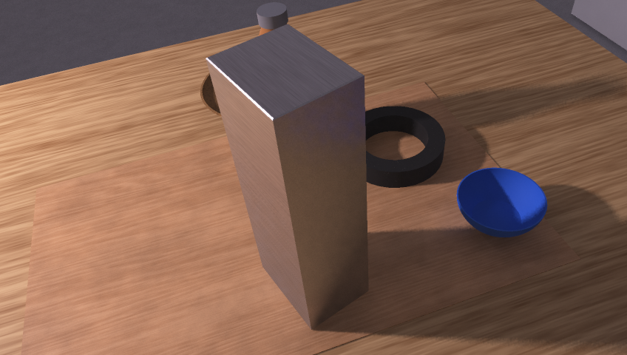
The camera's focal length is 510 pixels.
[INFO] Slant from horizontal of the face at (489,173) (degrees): 76
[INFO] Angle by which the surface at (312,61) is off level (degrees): 0
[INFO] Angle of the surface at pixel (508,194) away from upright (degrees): 42
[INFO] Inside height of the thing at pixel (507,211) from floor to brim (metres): 0.03
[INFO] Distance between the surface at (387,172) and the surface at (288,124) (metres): 0.27
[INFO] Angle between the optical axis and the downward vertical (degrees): 45
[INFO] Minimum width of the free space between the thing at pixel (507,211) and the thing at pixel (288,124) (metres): 0.11
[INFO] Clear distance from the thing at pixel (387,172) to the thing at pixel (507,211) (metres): 0.04
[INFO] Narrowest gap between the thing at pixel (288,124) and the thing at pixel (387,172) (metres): 0.09
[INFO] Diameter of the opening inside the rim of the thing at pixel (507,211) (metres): 0.08
